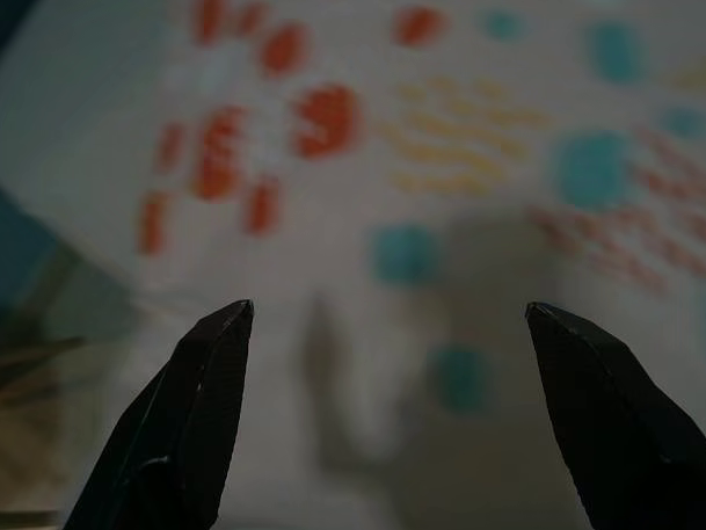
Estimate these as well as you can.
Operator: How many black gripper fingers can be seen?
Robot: Two.
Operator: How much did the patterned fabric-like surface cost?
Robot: The photo doesn't show what it cost, so I can't tell.
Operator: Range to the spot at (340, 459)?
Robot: 17.9 cm
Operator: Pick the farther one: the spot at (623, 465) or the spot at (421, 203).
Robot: The spot at (421, 203)
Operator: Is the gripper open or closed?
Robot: It is open.
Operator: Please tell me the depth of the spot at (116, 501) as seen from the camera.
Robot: 6.3 cm
